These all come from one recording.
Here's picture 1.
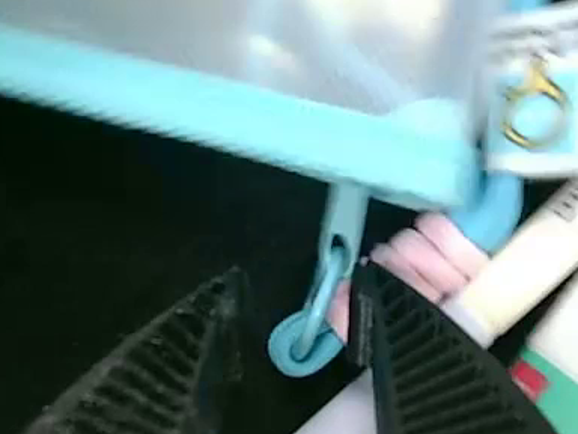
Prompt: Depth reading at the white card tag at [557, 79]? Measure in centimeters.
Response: 13.2

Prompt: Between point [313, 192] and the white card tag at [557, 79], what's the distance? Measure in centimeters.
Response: 5.4

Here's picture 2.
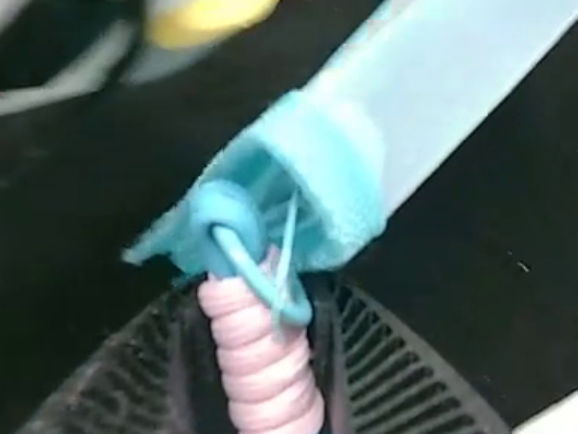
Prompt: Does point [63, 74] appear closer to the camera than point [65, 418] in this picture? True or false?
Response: false

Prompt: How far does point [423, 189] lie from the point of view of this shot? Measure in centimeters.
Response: 25.0

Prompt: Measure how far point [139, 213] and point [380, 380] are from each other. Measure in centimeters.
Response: 13.8

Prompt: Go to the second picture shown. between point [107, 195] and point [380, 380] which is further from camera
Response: point [107, 195]

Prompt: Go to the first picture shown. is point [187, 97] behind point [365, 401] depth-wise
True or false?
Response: false

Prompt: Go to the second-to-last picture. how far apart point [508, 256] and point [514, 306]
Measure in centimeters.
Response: 1.0

